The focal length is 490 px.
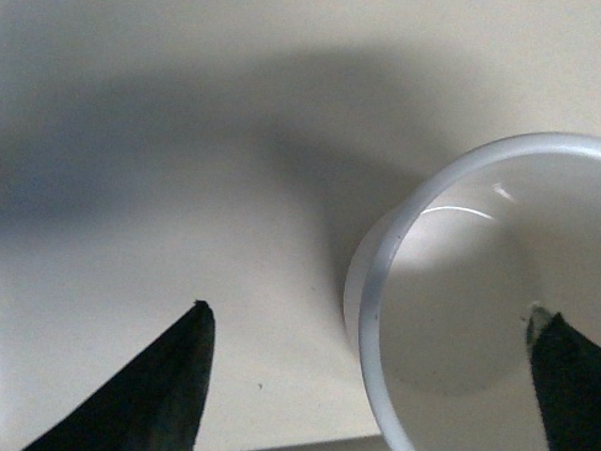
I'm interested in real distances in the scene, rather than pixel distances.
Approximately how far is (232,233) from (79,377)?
0.246 feet

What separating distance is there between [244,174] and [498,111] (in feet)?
0.34

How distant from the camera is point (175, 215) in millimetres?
187

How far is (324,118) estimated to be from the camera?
0.19 meters

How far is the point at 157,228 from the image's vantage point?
0.19m

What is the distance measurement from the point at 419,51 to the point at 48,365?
18.3 centimetres

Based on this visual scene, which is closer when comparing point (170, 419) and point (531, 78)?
point (170, 419)

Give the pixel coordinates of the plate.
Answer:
(175,97)

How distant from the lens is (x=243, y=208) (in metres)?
0.19

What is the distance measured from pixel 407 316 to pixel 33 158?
0.502ft

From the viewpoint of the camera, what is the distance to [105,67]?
0.632 feet

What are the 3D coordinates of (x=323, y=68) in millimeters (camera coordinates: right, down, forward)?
(9, -62, 192)

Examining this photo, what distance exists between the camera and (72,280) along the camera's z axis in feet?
0.60

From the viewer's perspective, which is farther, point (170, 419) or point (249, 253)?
point (249, 253)

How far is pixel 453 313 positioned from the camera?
0.18 meters

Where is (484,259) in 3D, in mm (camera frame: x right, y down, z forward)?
(70, 13, 184)

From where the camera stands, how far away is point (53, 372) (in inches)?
7.09
